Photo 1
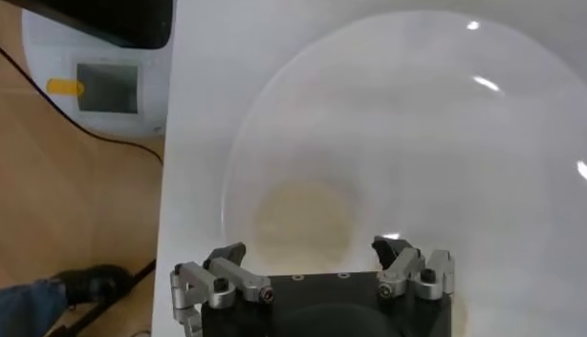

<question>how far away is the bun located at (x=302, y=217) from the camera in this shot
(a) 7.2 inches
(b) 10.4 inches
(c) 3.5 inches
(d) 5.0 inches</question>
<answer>b</answer>
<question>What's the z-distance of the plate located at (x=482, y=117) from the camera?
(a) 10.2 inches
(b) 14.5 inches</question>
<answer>a</answer>
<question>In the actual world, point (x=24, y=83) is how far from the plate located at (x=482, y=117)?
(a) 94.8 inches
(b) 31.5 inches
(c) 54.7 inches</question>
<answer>c</answer>
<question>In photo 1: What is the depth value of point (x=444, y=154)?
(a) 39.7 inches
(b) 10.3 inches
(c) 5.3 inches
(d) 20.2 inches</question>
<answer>b</answer>
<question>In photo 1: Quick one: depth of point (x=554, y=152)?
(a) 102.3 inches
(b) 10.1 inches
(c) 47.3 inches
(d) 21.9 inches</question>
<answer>b</answer>
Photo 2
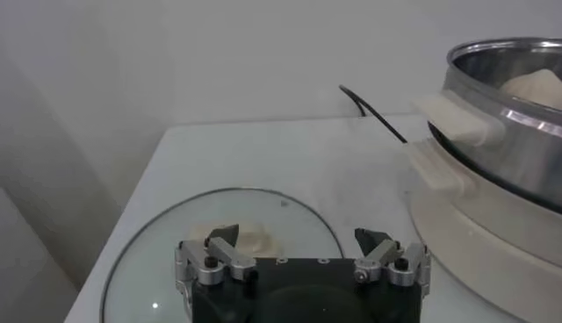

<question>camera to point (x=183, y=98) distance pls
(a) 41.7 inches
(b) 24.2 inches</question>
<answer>b</answer>
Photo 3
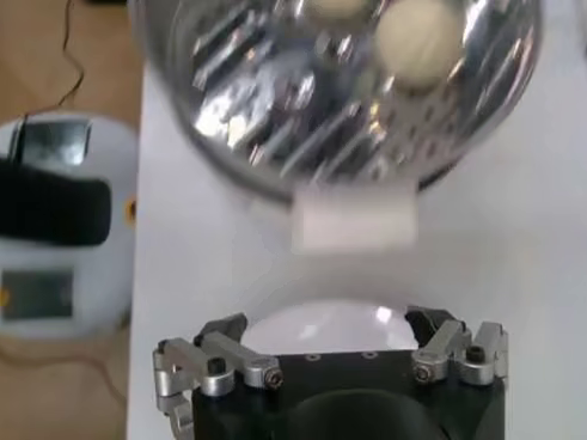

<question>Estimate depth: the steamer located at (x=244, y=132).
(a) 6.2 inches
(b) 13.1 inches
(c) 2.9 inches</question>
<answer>b</answer>
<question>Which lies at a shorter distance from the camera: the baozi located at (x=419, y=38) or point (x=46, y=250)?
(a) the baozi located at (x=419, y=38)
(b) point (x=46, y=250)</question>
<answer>a</answer>
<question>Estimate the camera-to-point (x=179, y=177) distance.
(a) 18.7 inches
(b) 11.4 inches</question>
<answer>a</answer>
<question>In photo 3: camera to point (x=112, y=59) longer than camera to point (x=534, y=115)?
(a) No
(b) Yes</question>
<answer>b</answer>
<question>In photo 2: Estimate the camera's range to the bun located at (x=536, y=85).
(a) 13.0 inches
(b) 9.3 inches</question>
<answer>a</answer>
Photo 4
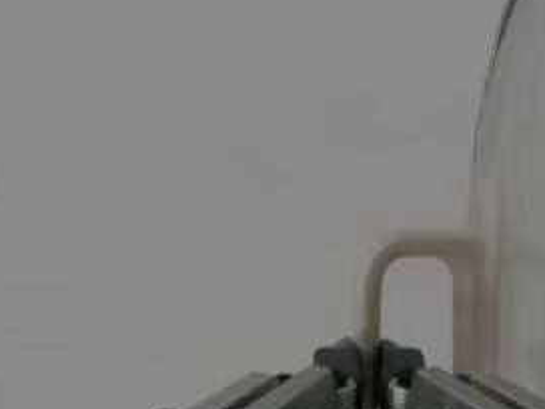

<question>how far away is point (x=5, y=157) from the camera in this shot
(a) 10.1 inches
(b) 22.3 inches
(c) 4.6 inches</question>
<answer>b</answer>
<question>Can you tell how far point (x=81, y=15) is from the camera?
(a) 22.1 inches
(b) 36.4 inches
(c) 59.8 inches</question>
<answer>a</answer>
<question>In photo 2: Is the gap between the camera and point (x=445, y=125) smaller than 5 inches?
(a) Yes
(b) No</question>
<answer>b</answer>
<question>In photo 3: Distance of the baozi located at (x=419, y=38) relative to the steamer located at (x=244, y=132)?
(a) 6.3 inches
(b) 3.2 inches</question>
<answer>a</answer>
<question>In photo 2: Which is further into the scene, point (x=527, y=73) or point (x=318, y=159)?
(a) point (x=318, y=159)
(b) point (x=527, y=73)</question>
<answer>a</answer>
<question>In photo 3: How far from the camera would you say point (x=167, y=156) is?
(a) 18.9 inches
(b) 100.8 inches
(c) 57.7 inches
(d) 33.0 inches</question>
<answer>a</answer>
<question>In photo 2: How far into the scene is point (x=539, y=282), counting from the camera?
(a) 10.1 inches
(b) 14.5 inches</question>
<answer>a</answer>
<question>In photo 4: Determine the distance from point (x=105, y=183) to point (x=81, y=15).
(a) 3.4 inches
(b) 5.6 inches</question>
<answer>b</answer>
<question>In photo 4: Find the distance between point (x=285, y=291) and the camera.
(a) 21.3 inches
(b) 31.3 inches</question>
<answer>a</answer>
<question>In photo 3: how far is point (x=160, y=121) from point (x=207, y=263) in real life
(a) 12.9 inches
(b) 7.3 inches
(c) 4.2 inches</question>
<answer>b</answer>
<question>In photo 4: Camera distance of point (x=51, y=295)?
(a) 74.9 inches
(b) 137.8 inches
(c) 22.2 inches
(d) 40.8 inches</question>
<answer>c</answer>
